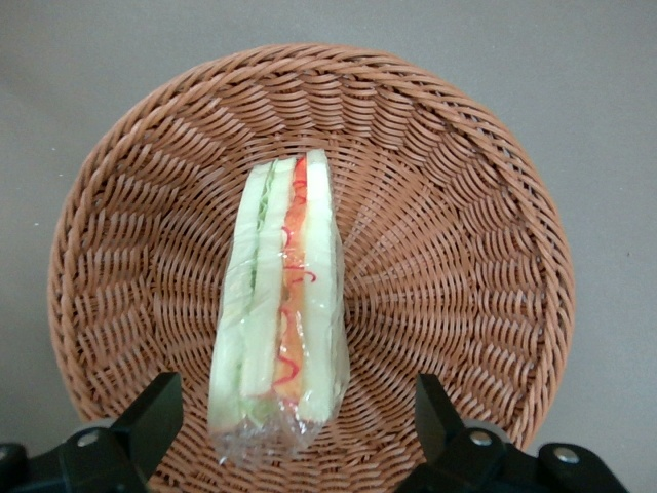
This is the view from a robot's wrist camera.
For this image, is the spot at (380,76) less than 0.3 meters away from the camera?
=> Yes.
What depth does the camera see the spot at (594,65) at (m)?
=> About 0.253 meters.
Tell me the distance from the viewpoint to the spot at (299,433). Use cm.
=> About 15.2 centimeters.
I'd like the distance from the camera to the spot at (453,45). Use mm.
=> About 252 millimeters.
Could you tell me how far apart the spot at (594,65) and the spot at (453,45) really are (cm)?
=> About 9.2 centimeters.
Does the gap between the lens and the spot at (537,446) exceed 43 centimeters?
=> No.
